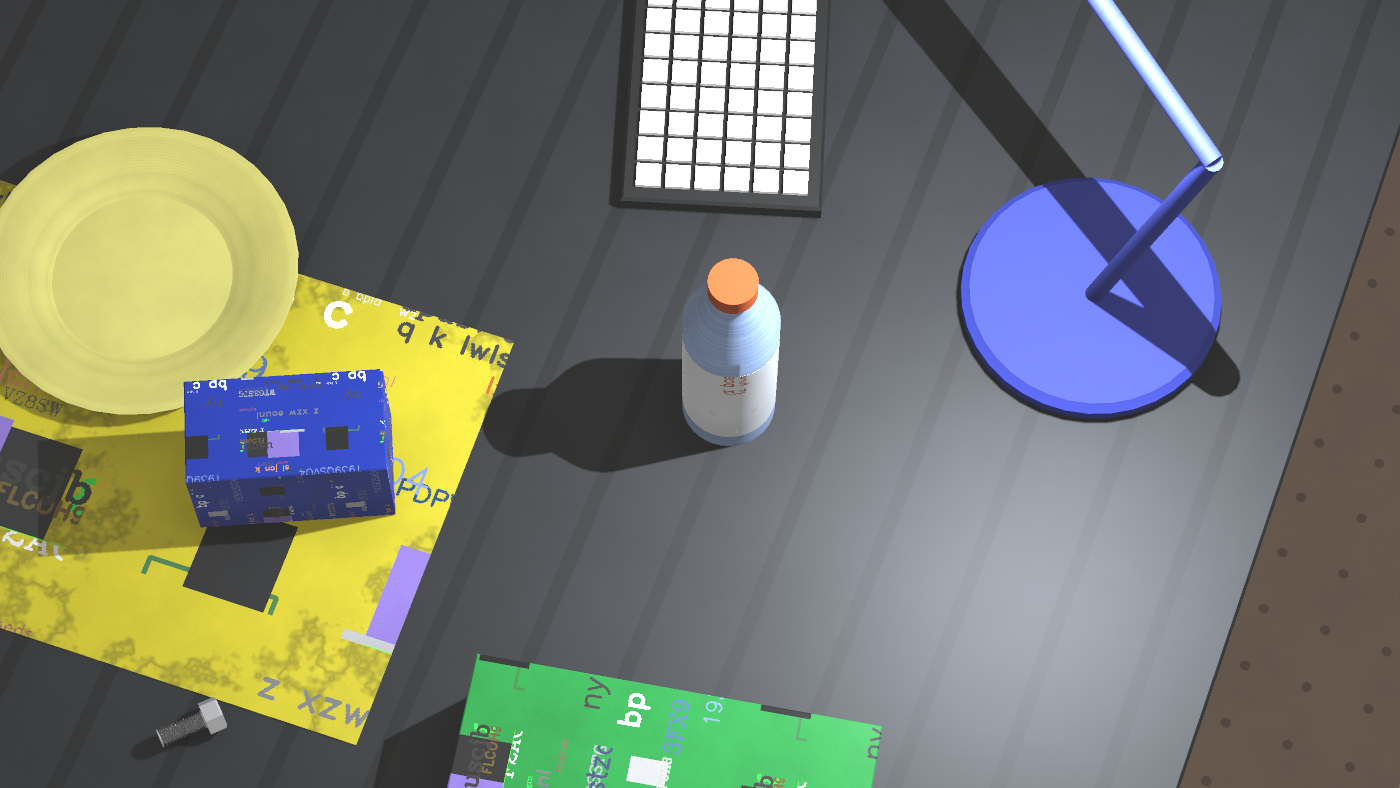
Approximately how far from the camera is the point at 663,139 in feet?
7.605

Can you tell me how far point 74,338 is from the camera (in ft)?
7.444

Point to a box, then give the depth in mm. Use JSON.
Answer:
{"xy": [289, 448], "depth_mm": 2163}

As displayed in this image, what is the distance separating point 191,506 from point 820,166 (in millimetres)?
458

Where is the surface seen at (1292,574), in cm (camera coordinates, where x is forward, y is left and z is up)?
(299.7, -49.7, -15.1)

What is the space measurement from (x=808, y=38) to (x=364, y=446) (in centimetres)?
42.3

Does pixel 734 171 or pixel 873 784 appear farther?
pixel 734 171

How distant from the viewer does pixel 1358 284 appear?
3.103 m

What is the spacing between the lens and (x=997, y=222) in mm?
2292

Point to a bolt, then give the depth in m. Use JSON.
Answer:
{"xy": [193, 723], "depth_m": 2.162}

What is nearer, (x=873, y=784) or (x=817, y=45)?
(x=873, y=784)

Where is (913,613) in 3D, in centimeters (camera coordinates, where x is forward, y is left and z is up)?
(220.6, -13.2, -13.5)

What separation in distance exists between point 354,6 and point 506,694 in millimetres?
518

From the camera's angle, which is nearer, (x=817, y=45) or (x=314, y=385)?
(x=314, y=385)

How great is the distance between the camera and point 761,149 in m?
2.312

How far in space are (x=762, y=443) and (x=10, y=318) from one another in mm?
483

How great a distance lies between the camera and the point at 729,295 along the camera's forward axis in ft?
6.856

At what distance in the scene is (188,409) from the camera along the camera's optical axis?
85.52 inches

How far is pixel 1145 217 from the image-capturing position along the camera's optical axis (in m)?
2.294
